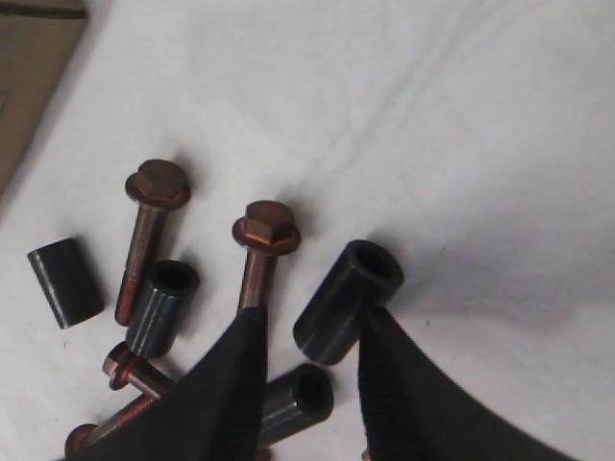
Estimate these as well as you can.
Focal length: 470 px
**please estimate depth for the surface at (325, 350)
Give it in cm. No need to be exact.**
13 cm

**As seen in the photo, which lies farther from the camera: the surface at (93, 432) or the surface at (134, 372)?**
the surface at (93, 432)

**Who's farther from the camera here, the surface at (513, 384) or the surface at (225, 305)?**
the surface at (225, 305)

**What's the z-distance of the surface at (574, 281) from the camera? Give it in cm. No need to be exact.**
11 cm

**Find the distance between the surface at (390, 234) and the camera. Give it in cm. No need to be exact.**
13 cm

**how far is it the surface at (513, 384) to the surface at (93, 432)
Give it in cm. No need to be exact.**
19 cm

